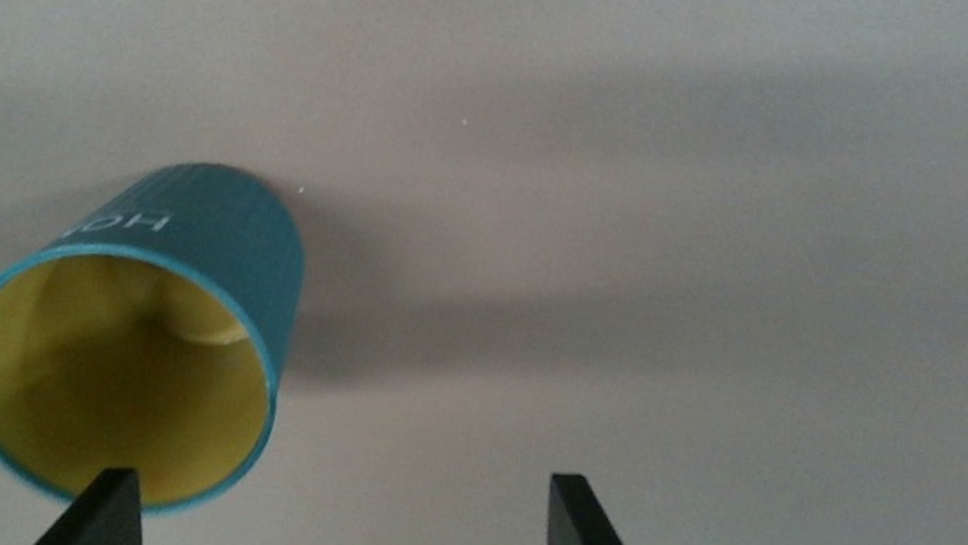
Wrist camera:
<question>Is the cup at column 130, row 344 further left than the gripper is? (Y/N)</question>
<answer>Y</answer>
<question>How far must the jaws travel forward to reach the level of the cup at column 130, row 344? Report lengths in inches. Tell me briefly.</question>
<answer>Approximately 4.0 inches.</answer>
